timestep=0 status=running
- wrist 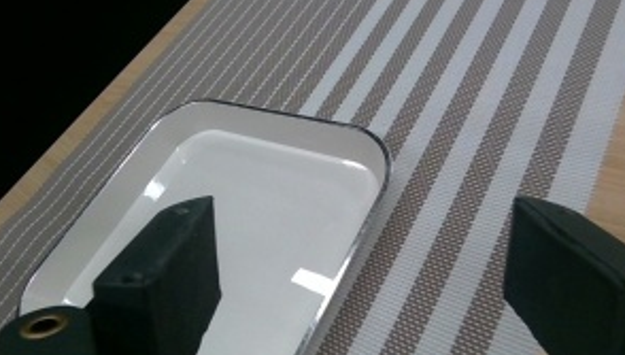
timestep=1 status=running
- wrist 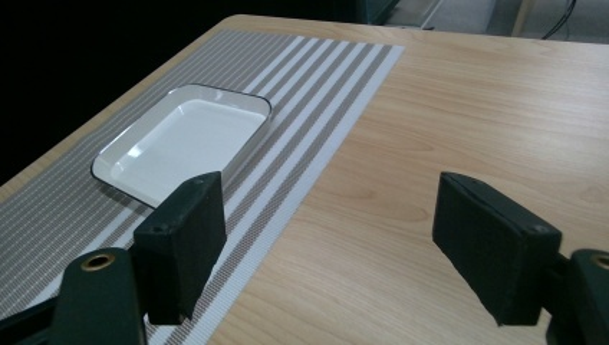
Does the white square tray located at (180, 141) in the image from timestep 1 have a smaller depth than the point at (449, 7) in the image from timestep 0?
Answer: no
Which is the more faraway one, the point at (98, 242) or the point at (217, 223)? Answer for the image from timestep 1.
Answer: the point at (98, 242)
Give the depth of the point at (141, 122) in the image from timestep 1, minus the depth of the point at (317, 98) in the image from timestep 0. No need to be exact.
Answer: 84 mm
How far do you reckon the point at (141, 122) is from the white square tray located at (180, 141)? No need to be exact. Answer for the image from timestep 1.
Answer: approx. 55 mm
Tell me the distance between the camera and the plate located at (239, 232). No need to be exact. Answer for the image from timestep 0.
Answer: approx. 223 mm
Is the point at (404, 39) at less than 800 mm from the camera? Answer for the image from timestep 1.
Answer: yes
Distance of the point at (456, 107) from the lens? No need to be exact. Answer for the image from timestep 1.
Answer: approx. 283 mm
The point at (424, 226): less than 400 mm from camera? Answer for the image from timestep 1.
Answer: yes
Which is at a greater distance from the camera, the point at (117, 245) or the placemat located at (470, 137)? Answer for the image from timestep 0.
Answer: the point at (117, 245)
